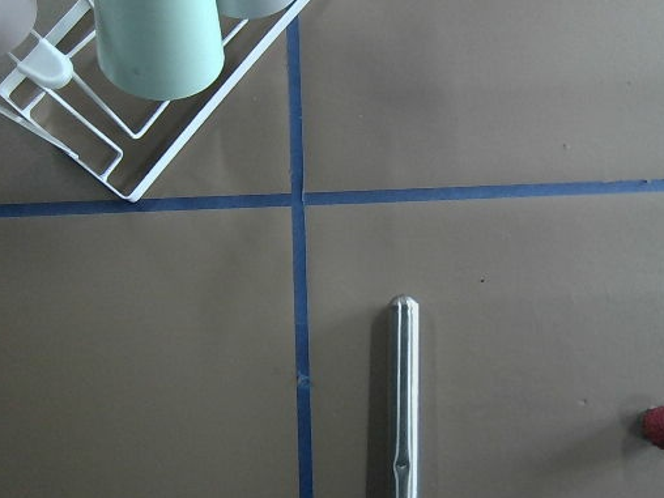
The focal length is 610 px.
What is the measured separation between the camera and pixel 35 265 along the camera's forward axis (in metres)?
0.46

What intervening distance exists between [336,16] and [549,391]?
12.80 inches

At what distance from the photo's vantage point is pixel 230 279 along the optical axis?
17.80 inches

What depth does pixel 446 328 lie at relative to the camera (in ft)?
1.45

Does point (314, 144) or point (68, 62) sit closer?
point (68, 62)

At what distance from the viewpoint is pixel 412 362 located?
1.392 feet

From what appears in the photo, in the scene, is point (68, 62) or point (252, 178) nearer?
point (68, 62)

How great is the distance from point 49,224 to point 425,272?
28.1cm

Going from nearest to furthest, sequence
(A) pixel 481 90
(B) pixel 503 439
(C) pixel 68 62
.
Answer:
(C) pixel 68 62, (B) pixel 503 439, (A) pixel 481 90

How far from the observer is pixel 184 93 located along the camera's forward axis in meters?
0.37

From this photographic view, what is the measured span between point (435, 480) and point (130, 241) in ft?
0.93

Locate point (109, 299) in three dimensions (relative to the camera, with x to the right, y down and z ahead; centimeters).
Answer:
(-16.3, 3.7, 45.3)

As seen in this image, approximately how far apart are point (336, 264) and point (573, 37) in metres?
0.25

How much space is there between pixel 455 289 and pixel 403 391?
0.278 feet

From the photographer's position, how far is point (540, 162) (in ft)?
1.49

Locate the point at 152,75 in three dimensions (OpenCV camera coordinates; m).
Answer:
(-0.103, -0.100, 0.358)

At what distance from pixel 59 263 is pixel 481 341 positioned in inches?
12.41

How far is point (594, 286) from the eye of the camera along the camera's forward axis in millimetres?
442

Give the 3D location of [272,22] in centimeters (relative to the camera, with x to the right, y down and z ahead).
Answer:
(-4.5, -17.3, 47.2)

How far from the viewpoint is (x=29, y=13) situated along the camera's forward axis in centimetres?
39.1

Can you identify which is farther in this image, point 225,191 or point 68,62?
point 225,191

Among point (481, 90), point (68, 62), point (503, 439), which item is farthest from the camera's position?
point (481, 90)

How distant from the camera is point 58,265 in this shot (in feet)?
1.50
